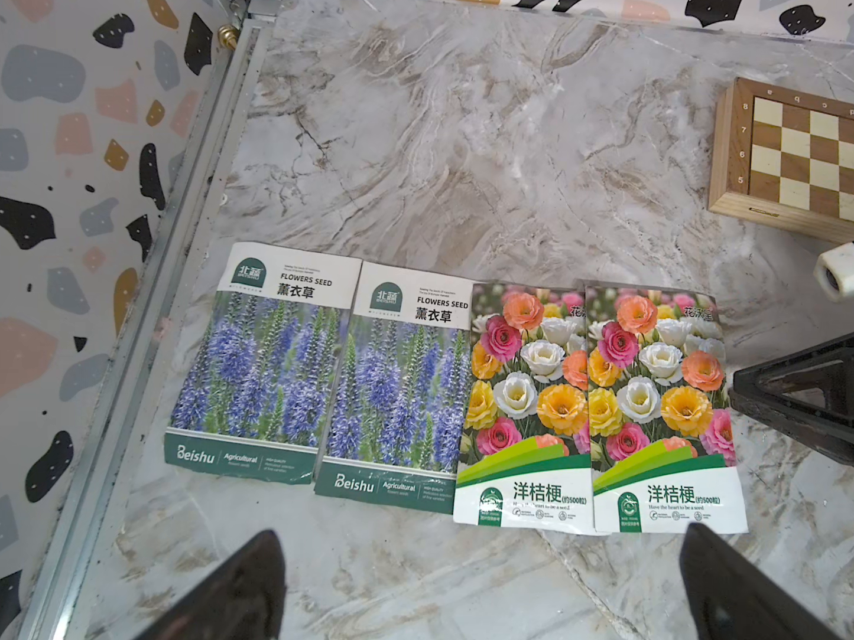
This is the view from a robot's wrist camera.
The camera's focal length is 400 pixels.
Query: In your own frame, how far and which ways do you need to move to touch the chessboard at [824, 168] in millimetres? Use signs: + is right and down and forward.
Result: (298, -44, 307)
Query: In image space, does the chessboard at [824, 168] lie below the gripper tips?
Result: no
